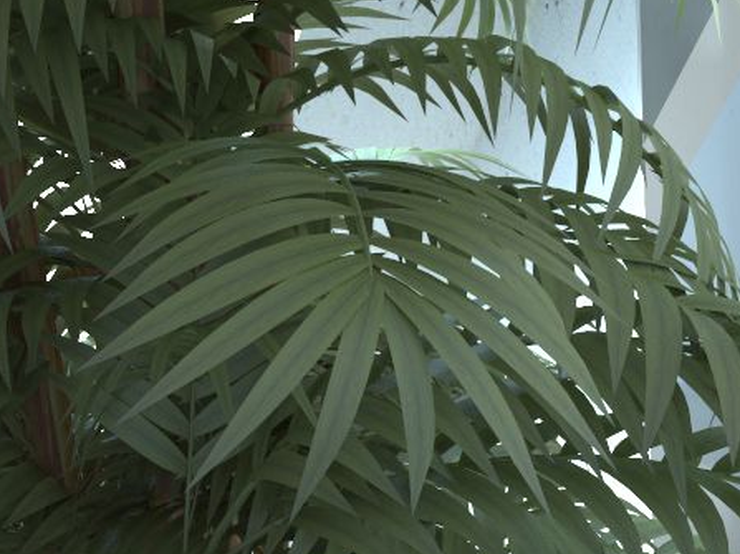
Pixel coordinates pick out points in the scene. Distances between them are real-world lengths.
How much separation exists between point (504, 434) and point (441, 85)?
463mm

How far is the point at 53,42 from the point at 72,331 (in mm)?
146

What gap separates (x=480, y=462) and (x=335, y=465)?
0.10 m

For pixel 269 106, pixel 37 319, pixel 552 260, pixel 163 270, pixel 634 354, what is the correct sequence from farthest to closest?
pixel 269 106
pixel 37 319
pixel 634 354
pixel 552 260
pixel 163 270

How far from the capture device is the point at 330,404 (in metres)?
0.45

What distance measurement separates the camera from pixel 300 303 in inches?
18.3

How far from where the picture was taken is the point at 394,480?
74 cm

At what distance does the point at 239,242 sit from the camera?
0.48 metres

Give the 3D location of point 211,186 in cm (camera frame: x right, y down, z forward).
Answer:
(-6, -3, 53)

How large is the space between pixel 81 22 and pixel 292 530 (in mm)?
302

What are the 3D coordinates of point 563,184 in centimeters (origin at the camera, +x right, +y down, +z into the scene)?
(32, -15, 239)

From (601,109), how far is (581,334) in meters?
0.12

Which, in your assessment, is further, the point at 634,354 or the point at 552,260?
the point at 634,354

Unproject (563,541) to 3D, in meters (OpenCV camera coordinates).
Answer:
(0.10, 0.14, 0.80)

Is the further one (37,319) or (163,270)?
(37,319)

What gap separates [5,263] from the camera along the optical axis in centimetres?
82

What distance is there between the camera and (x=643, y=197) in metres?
2.24

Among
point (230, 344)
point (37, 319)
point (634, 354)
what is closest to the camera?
point (230, 344)

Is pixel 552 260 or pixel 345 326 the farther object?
pixel 552 260

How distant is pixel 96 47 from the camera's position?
70 centimetres

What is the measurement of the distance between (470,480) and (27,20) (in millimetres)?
298

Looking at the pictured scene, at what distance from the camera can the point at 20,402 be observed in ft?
2.74

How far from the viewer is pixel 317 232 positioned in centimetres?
70
